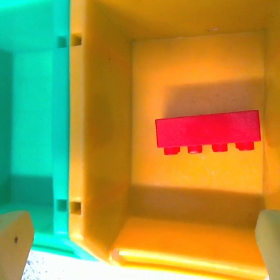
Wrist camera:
the green bin at pixel column 0, row 90 offset from gripper (L/R): 12.8cm left
forward gap from the jaw tips along the approach axis to the red brick at pixel column 208, row 129: 7.4cm
the red brick at pixel column 208, row 129 in-plane fingertip correction: 4.1cm right, then 0.2cm up
the green bin at pixel column 0, row 90 distance from viewpoint: 22.1cm
